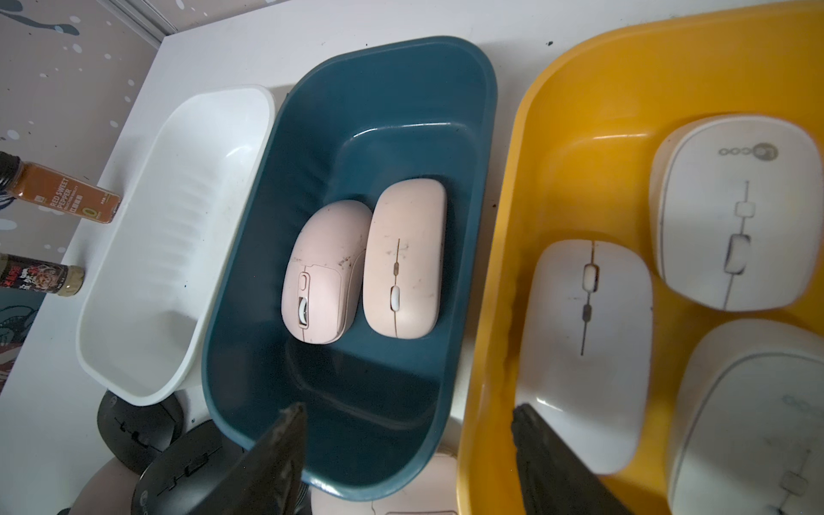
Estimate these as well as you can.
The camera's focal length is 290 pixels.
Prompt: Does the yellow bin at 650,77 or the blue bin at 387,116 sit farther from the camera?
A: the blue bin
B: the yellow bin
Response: A

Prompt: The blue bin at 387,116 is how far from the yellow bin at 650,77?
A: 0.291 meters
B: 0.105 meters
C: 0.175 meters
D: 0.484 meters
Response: C

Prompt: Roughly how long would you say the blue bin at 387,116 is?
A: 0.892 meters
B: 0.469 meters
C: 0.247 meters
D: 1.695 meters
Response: C

